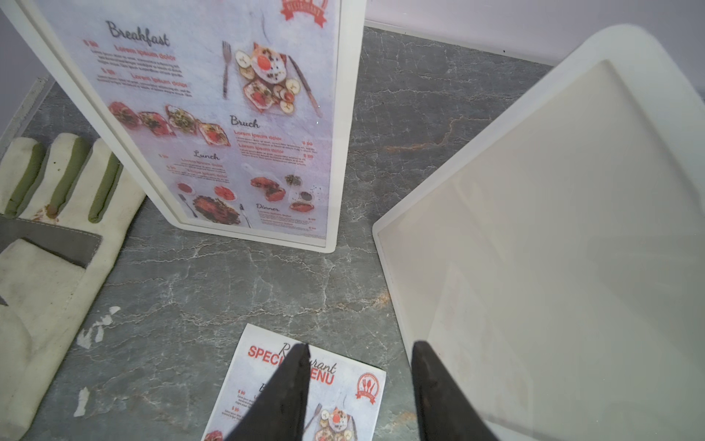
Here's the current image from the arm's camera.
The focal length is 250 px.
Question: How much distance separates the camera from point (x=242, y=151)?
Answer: ~6.5 inches.

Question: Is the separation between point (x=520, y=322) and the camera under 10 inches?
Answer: Yes.

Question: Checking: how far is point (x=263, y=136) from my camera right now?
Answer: ~6.1 inches.

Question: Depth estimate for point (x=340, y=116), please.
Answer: ~5.5 inches.

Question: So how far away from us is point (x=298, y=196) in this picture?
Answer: ~7.7 inches.

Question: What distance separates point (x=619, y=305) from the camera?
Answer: ~4.0 inches.

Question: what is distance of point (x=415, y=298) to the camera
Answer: ~8.8 inches.

